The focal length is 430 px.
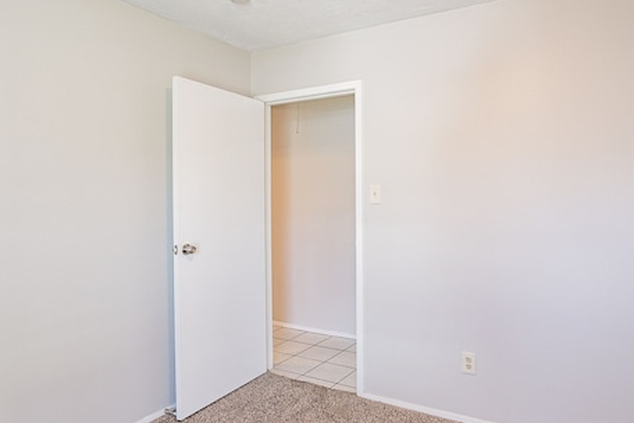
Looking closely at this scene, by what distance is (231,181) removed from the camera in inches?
112

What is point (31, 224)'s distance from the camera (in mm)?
2025

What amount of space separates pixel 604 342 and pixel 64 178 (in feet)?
8.85

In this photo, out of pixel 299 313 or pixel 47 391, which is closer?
pixel 47 391

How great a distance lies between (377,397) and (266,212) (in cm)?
148

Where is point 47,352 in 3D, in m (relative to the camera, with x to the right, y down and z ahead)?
(-1.22, 0.65, 2.09)

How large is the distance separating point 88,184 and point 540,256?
91.0 inches

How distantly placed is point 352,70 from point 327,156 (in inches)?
52.8

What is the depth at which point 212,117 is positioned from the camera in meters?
2.68

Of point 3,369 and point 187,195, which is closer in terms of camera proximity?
point 3,369

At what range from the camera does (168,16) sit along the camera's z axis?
2530mm

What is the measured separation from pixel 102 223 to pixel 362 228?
143 cm

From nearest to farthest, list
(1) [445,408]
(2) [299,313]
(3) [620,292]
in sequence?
(3) [620,292] < (1) [445,408] < (2) [299,313]

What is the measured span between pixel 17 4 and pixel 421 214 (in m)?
2.18

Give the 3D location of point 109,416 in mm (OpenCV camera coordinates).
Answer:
(-1070, 1065, 2348)

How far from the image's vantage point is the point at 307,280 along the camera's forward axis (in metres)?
4.13

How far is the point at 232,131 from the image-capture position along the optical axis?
112 inches

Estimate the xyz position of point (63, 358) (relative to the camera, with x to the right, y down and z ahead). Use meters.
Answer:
(-1.19, 0.69, 2.14)

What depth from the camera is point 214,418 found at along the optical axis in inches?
99.6

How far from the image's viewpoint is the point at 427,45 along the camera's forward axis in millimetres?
2394

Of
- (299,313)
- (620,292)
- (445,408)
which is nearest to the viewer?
(620,292)

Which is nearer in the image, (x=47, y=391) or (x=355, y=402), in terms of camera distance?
(x=47, y=391)

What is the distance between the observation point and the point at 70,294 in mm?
2168
